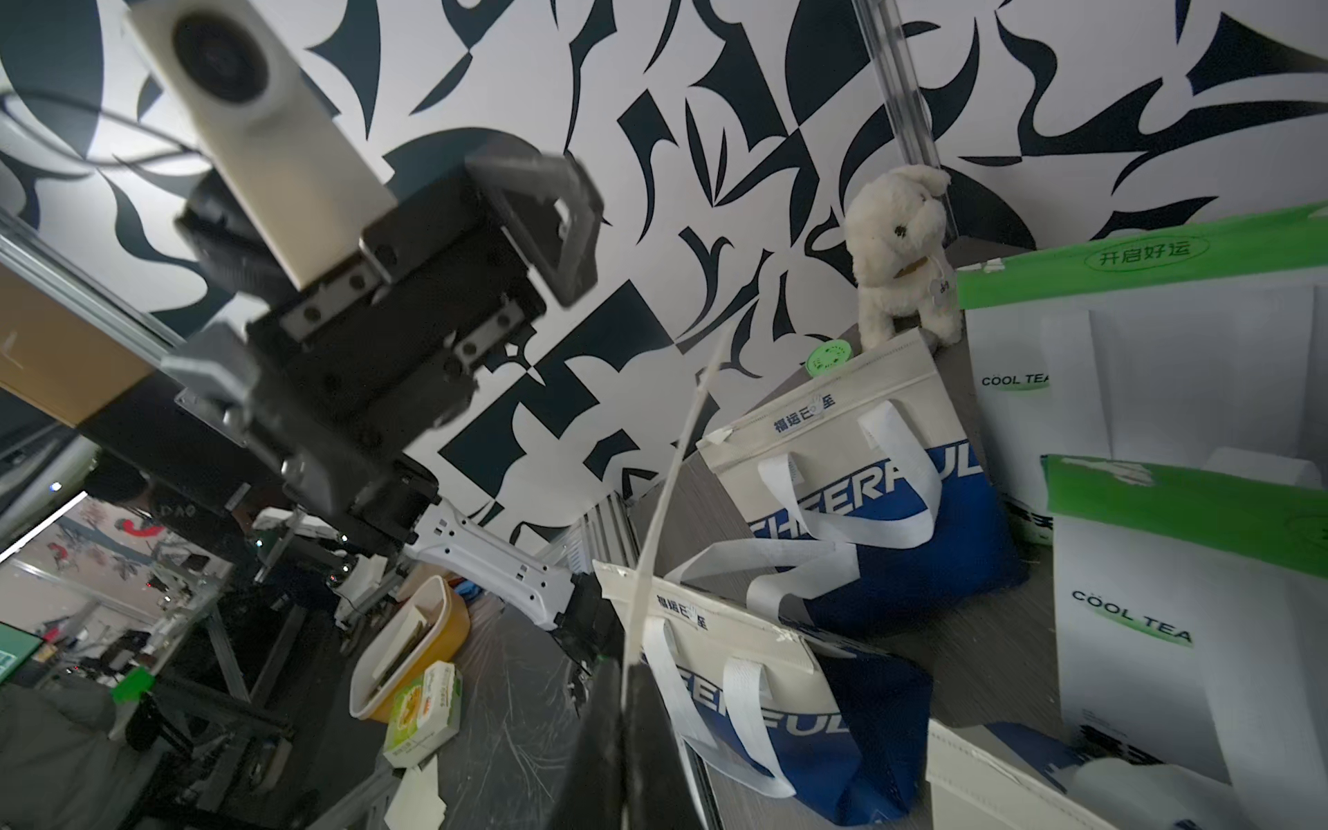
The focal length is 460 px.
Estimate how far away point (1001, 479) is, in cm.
40.4
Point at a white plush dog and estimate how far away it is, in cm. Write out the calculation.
Pixel: (900, 252)
Endpoints: (852, 261), (944, 253)
Apparent span = sqrt((944 - 852)**2 + (261 - 253)**2) = 92 px
True span ~ 12.3 cm
Distance from the camera = focal length * true span / apparent span = 460 * 12.3 / 92 = 61.5 cm
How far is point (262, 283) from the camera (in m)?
0.221
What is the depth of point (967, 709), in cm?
39.5
